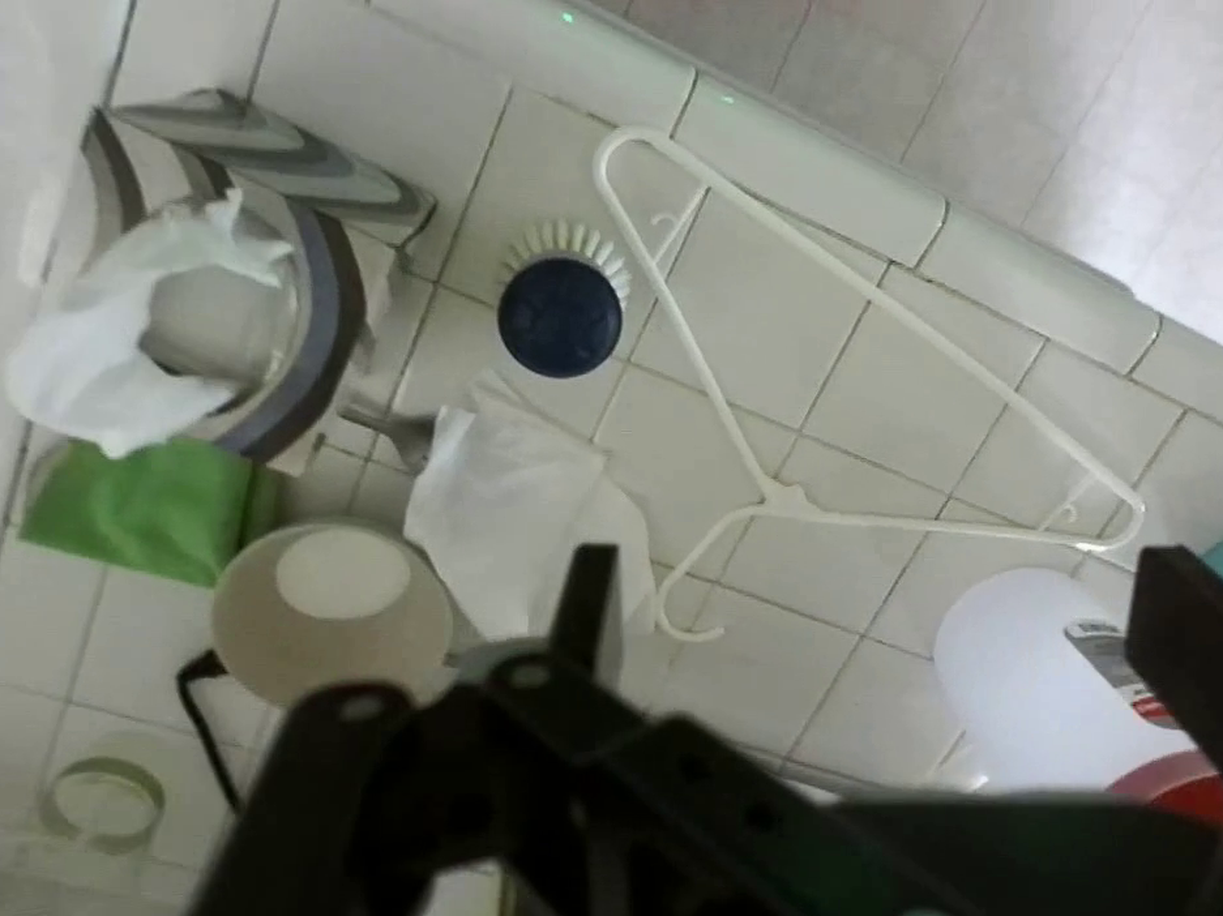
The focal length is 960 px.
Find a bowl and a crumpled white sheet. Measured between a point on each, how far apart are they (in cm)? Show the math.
Bowl: at (309, 628), depth ≈ 55.6 cm
Crumpled white sheet: at (504, 503), depth ≈ 53.0 cm
Gap across the image ≈ 13.9 cm
Depth gap = 55.6 − 53.0 = 2.6 cm
Total distance = √(gap across the image² + depth gap²) = √(13.9² + 2.6²) = 14.1 cm
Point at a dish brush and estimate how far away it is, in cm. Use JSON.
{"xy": [560, 317], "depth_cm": 44.3}
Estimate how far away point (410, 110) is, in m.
0.472
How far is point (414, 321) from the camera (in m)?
0.514
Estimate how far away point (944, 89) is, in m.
1.402
